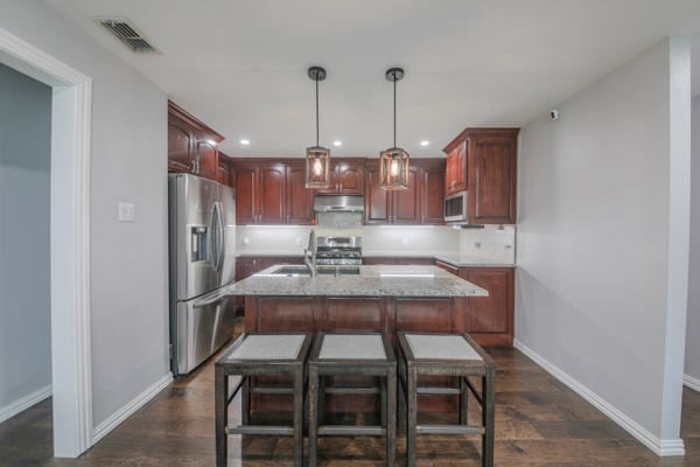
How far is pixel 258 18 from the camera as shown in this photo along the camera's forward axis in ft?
5.22

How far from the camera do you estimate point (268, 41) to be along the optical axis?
1.78m

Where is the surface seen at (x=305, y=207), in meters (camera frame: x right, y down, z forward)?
(-0.68, -0.40, 4.66)

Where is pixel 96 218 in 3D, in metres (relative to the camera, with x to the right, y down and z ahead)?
(-1.48, -0.09, 1.79)

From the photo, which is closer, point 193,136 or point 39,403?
point 39,403

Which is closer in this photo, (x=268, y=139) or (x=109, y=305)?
(x=109, y=305)

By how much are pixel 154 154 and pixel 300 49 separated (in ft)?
4.55

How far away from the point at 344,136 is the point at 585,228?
8.07 ft

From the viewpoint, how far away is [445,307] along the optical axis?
2025mm

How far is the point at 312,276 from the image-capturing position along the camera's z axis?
225 centimetres

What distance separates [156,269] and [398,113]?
2.42 m

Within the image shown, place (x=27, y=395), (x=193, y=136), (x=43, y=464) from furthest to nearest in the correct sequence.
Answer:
(x=193, y=136), (x=27, y=395), (x=43, y=464)

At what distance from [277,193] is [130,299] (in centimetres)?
284

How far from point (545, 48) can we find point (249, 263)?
402 cm

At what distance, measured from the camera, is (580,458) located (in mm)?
1684

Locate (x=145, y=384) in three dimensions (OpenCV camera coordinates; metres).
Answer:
(-1.49, 1.10, 2.22)

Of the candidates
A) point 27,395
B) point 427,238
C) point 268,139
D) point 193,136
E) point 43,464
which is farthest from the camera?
point 427,238

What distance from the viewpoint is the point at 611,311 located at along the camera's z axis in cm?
208

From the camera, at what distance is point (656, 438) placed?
1751mm

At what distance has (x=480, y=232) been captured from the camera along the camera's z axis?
4.11 metres

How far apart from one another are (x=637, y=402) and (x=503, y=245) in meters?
1.87

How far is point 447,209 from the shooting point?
4.18 m
